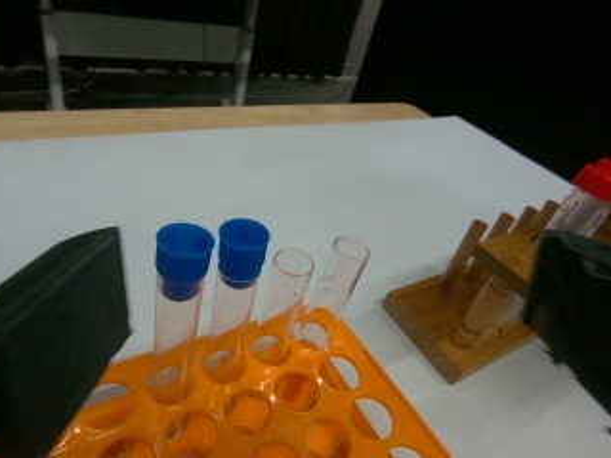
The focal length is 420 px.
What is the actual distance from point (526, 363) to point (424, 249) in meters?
0.116

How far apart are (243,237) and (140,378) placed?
0.073m

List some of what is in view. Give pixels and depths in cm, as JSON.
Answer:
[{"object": "blue-capped tubes", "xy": [241, 260], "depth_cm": 12.9}, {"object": "orange rack", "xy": [302, 401], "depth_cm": 17.1}]

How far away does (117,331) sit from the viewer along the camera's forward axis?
0.079 metres

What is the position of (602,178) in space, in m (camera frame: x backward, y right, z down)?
(-0.210, 0.146, -0.025)

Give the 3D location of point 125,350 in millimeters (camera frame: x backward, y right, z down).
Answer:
(-215, -96, 64)

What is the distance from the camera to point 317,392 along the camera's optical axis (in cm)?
17.2

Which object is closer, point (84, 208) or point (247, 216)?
point (84, 208)

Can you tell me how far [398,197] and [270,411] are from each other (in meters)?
0.300

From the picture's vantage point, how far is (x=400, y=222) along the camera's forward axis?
385 mm

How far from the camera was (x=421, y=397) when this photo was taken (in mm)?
239

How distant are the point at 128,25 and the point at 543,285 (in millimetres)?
1808

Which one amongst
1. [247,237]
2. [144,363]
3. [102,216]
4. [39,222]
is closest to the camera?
[247,237]

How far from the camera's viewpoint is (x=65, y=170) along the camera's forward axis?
323 millimetres

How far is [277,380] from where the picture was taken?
17.0 cm

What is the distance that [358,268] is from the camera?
16.5cm

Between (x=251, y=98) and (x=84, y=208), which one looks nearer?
(x=84, y=208)

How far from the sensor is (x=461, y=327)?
25.5 cm
